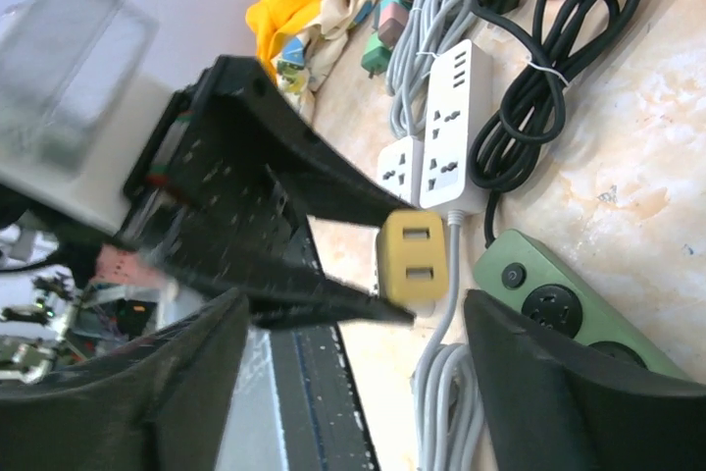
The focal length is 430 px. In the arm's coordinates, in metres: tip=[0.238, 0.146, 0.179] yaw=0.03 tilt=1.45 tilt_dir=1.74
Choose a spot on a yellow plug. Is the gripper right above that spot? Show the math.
Yellow plug: at (412, 265)
Going straight down, the gripper lands at: (579, 368)
Offset right in the image ~ -0.004 m
Offset up in the image ~ 0.025 m
Image right, in the arm's axes = (cos(yaw), sin(yaw)) = (cos(0.03), sin(0.03)) = (1.000, 0.030)
Image up, in the arm's axes = (-sin(yaw), cos(yaw)) = (-0.030, 1.000)
Move = offset right * image right + offset up * image up = -0.004 * (1.000, 0.030) + 0.025 * (-0.030, 1.000) = (-0.005, 0.025) m
Goal = tip + move = (0.238, 0.146) + (-0.005, 0.025) = (0.233, 0.171) m
Length of the move = sqrt((-0.005)**2 + 0.025**2) = 0.025 m
Lined up (within 0.02 m)? 0.025 >= 0.02, so no
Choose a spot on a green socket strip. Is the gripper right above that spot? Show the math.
Green socket strip: at (522, 274)
Going straight down, the gripper lands at: (579, 368)
Offset right in the image ~ -0.008 m
Offset up in the image ~ 0.054 m
Image right, in the arm's axes = (cos(yaw), sin(yaw)) = (cos(0.03), sin(0.03)) = (1.000, 0.030)
Image up, in the arm's axes = (-sin(yaw), cos(yaw)) = (-0.030, 1.000)
Move = offset right * image right + offset up * image up = -0.008 * (1.000, 0.030) + 0.054 * (-0.030, 1.000) = (-0.010, 0.054) m
Goal = tip + move = (0.238, 0.146) + (-0.010, 0.054) = (0.228, 0.200) m
Length of the move = sqrt((-0.010)**2 + 0.054**2) = 0.055 m
Lined up (within 0.02 m)? 0.055 >= 0.02, so no
